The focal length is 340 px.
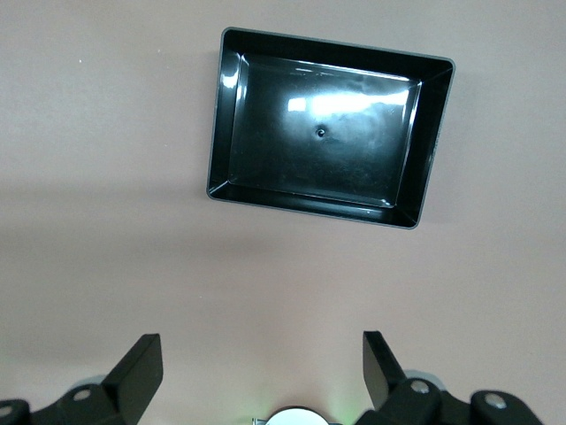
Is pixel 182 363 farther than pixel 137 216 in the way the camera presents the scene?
Yes

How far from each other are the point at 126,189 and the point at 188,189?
4.66 inches

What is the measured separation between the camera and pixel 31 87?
598mm

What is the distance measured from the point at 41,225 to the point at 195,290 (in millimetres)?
321

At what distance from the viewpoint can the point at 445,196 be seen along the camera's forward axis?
595 mm

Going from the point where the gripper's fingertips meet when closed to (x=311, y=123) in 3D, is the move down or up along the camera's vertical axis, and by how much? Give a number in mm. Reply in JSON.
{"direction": "up", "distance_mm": 214}

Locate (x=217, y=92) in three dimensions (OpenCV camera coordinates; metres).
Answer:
(-0.101, -0.179, 0.505)

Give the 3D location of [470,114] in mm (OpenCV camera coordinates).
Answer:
(308, -165, 563)

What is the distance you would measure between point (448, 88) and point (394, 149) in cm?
13.5

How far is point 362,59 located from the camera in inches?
20.23

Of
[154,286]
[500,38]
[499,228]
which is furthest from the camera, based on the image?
[154,286]

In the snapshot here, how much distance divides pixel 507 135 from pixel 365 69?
261mm

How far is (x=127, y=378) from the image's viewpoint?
117 millimetres

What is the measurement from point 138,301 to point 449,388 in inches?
25.32

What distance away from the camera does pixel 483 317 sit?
25.13 inches

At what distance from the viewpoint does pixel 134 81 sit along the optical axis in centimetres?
58.5

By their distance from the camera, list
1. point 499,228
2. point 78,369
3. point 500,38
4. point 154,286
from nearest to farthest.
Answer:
point 500,38, point 499,228, point 154,286, point 78,369

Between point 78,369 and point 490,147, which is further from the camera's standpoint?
point 78,369

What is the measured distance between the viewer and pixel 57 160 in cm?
62.3

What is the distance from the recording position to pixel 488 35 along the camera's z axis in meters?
0.536

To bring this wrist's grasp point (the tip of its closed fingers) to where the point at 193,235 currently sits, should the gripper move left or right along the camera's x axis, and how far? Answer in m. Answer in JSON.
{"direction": "left", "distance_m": 0.161}

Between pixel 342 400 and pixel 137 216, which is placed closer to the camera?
pixel 137 216

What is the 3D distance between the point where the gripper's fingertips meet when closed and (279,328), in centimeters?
53.2

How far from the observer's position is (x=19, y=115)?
610 millimetres

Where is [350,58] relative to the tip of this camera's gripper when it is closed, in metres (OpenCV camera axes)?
(0.110, -0.295, 0.353)

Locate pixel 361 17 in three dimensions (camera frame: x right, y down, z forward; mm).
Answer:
(122, -314, 543)

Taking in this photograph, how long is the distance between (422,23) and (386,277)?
432 millimetres
